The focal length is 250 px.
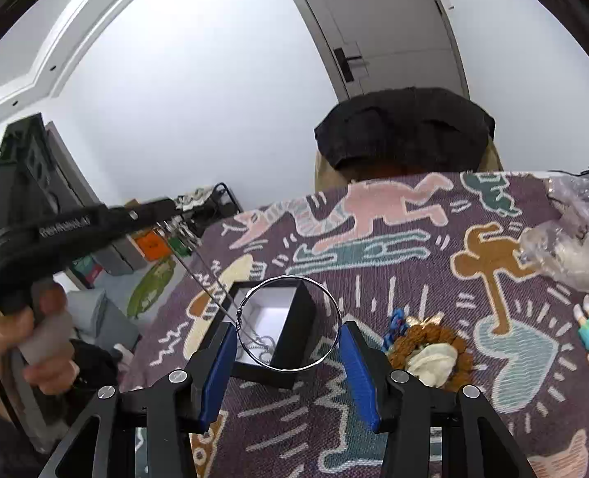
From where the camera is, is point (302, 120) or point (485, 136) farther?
point (302, 120)

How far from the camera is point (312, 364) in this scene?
25.3 centimetres

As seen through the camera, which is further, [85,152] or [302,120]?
[85,152]

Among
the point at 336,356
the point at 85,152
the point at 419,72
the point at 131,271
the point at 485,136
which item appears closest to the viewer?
the point at 336,356

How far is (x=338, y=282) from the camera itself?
13.53 inches

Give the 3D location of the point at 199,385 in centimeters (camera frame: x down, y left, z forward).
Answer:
(4.6, 3.0, 6.6)

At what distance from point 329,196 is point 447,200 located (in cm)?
22.6

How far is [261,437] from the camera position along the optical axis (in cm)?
20.1

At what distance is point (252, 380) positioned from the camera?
256 mm

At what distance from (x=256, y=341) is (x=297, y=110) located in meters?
1.567

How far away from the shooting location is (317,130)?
0.677m

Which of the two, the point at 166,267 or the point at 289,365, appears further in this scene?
the point at 166,267

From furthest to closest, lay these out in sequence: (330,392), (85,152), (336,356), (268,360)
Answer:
(85,152) > (268,360) > (336,356) > (330,392)

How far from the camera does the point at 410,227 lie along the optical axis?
0.375m

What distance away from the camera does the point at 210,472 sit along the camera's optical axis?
0.174 meters

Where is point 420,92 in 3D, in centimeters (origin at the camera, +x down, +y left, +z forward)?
(-40.4, -34.0, 54.1)

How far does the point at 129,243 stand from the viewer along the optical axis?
2.376m

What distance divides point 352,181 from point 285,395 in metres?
0.547

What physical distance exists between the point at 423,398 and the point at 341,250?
1.123 feet

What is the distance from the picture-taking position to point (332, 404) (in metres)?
0.211

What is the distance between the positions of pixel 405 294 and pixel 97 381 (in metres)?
1.201

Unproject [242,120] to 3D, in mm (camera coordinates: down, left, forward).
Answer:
(-840, 353, 1608)

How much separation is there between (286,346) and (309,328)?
58 millimetres
